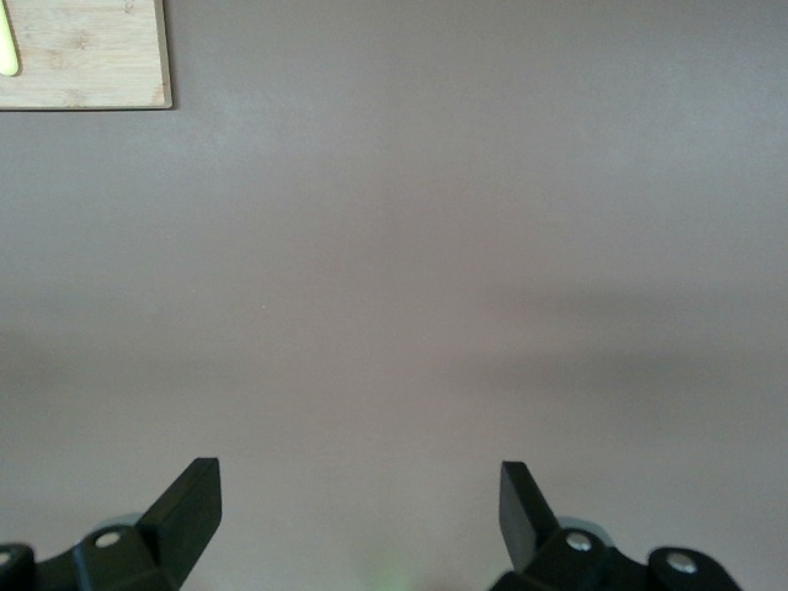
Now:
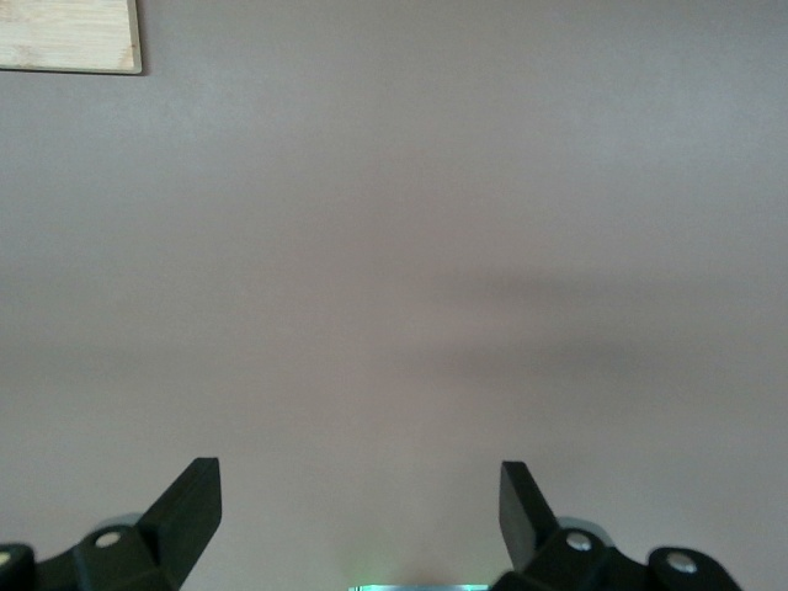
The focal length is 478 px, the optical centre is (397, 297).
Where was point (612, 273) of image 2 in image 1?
[626, 285]
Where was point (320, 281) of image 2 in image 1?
[336, 295]
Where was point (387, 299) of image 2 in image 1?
[400, 312]
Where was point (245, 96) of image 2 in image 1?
[264, 124]
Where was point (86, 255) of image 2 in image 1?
[124, 273]
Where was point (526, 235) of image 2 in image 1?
[536, 248]
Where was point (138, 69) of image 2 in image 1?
[168, 104]
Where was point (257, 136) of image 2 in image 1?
[275, 160]
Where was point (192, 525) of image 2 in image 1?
on the gripper
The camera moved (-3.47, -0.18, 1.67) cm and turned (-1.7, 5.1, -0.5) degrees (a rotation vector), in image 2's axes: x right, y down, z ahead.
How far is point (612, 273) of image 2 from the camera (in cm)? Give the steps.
In image 1: (626, 285)
Lens distortion: small
Corrected for the turn = (626, 285) rotated by (1.7, -5.1, 0.5) degrees = (576, 273)
Parallax in x = 576 - 612 = -36 px
Pixels from centre = 576 - 397 = 179 px
Depth = (focal length * move right - pixels from centre * move ahead) / parallax = (478 * (-3.47) - 179 * 1.67) / (-36) = (-1658.66 - 298.93) / (-36) = -1957.59 / (-36) = 54.4 cm
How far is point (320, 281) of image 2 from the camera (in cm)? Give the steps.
In image 1: (336, 295)
Lens distortion: small
Corrected for the turn = (336, 295) rotated by (1.7, -5.1, 0.5) degrees = (292, 280)
Parallax in x = 292 - 320 = -28 px
Pixels from centre = 292 - 397 = -105 px
Depth = (focal length * move right - pixels from centre * move ahead) / parallax = (478 * (-3.47) - (-105) * 1.67) / (-28) = (-1658.66 - (-175.35)) / (-28) = -1483.31 / (-28) = 53.0 cm
